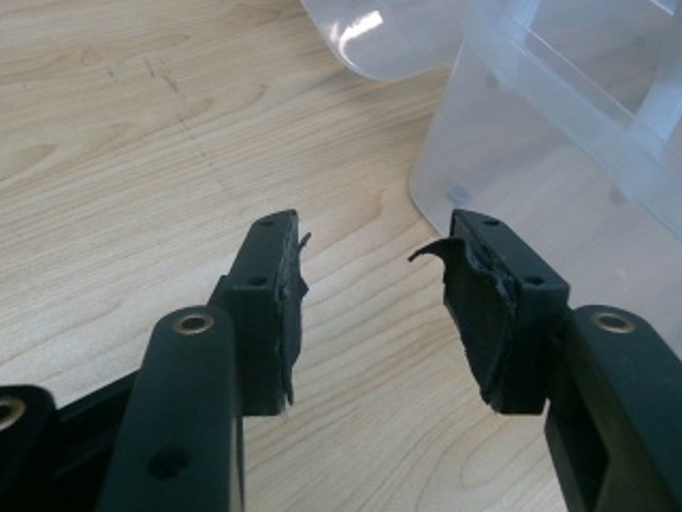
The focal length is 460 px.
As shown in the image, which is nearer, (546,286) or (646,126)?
(546,286)

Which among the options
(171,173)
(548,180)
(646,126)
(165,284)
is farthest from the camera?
(171,173)

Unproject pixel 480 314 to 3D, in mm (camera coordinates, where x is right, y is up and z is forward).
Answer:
(28, -12, 92)

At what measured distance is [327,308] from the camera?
0.665 ft

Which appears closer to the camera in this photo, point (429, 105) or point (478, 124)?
point (478, 124)

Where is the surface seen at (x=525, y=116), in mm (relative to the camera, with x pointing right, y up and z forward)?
(67, 51, 167)

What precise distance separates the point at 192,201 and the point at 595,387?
19.4 centimetres

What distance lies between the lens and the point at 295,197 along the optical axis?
232 mm

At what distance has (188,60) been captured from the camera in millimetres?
272

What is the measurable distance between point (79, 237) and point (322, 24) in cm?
20.0

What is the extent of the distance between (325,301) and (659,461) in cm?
16.0

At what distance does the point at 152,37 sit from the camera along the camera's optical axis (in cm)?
27.6

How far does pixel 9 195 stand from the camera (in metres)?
0.205

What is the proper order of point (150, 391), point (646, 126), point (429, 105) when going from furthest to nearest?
point (429, 105), point (646, 126), point (150, 391)

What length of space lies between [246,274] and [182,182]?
157 millimetres

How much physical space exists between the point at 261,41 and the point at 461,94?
0.521 ft

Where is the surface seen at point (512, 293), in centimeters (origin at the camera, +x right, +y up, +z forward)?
(3.0, -0.7, 8.1)

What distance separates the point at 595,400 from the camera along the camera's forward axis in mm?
63

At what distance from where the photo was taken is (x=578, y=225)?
17.2cm

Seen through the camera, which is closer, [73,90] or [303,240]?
[303,240]

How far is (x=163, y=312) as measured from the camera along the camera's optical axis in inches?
7.45

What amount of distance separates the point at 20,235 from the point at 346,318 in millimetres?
144

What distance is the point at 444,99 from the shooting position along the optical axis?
199 mm
